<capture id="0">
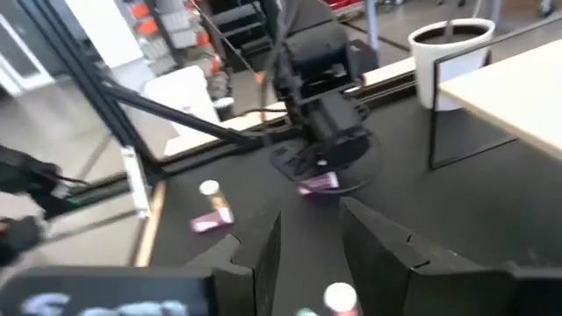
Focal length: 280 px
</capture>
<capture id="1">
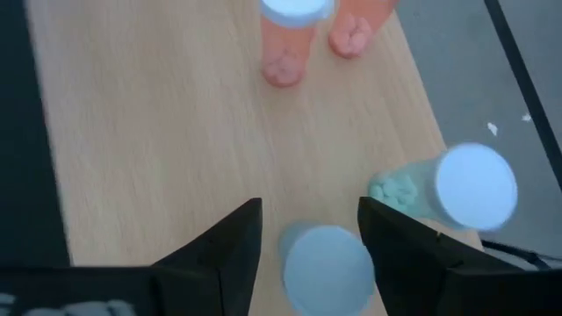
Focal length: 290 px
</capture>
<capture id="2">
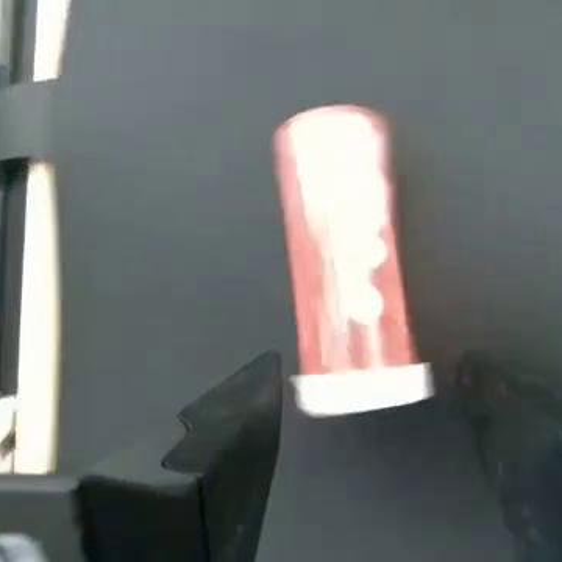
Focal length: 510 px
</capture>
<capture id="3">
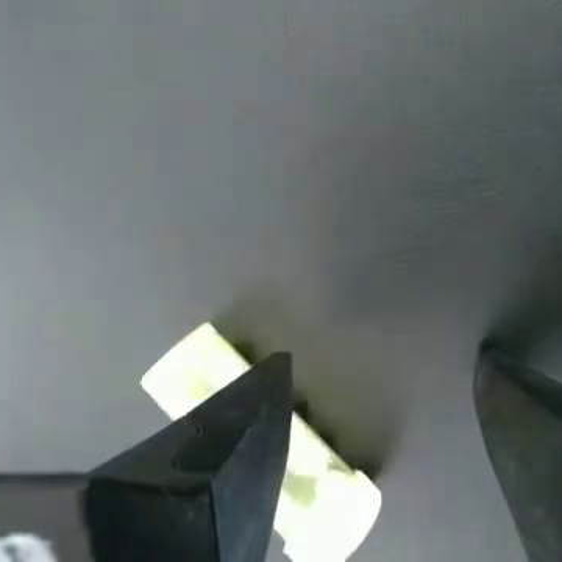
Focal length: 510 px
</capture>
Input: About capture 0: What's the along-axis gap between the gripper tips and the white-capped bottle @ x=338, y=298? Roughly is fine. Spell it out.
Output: One hundred nineteen millimetres
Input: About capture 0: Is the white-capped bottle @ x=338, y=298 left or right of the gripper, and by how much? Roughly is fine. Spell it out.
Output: Right forty-five millimetres
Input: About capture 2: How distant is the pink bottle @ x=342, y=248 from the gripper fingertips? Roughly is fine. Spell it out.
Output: Twenty-seven millimetres
